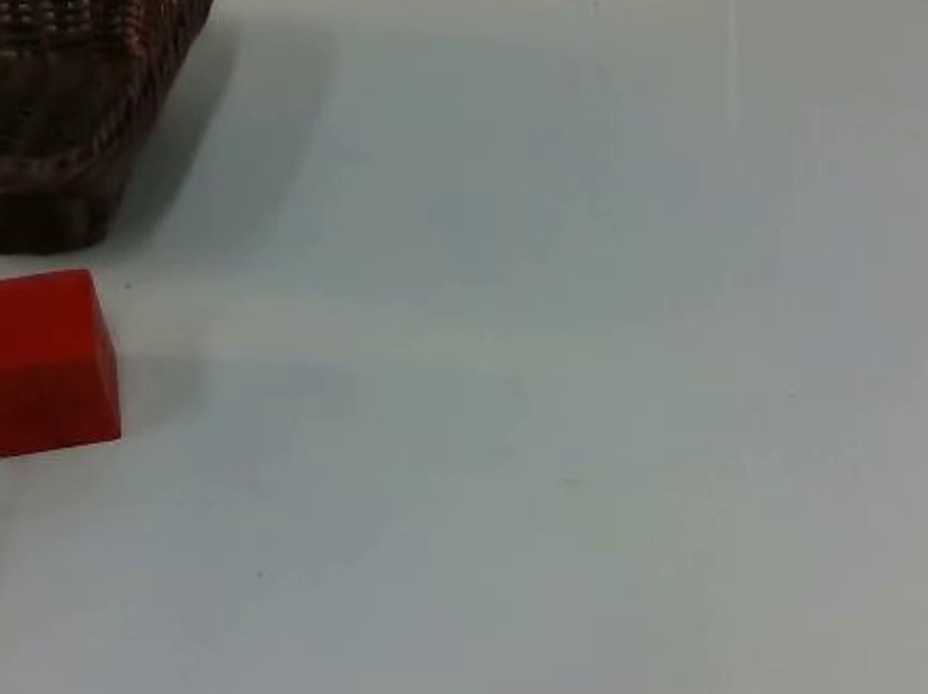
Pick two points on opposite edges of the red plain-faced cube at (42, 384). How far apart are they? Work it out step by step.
True size ≈ 6.6 cm
Opposite edges: (25, 278), (53, 449)
Apparent size = √((53 - 25)² + (449 - 278)²) = 173 px
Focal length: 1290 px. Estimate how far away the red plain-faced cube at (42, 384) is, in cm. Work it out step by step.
Depth = focal length · true size / apparent size = 1290 · 6.6 / 173 = 49.2 cm
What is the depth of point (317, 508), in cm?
48.4
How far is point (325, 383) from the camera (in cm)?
52.6
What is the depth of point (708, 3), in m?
0.703
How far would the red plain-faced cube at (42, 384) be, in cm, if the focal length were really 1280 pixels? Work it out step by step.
Depth = focal length · true size / apparent size = 1280 · 6.6 / 173 = 48.8 cm
